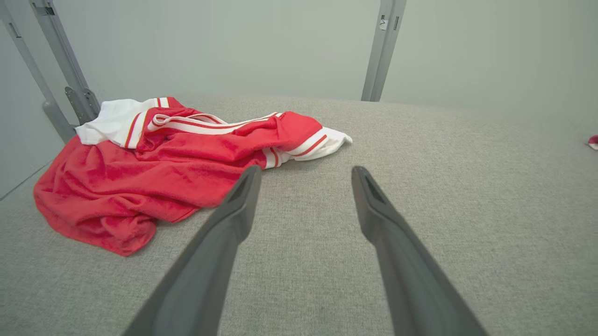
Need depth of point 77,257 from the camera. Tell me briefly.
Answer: Point 77,257 has a depth from the camera of 0.17 m.
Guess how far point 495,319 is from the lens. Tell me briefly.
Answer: The image puts point 495,319 at a depth of 0.16 m.
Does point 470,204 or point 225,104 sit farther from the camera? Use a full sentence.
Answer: In this photo, of point 470,204 and point 225,104, the more distant one is point 225,104.
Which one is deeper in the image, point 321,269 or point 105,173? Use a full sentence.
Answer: As for point 105,173 and point 321,269, the farther away is point 105,173.
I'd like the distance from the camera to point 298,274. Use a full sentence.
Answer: The estimated depth of point 298,274 from the camera is 0.18 m.
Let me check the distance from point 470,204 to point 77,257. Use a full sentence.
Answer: Measured point to point, point 470,204 and point 77,257 are 0.36 m apart.
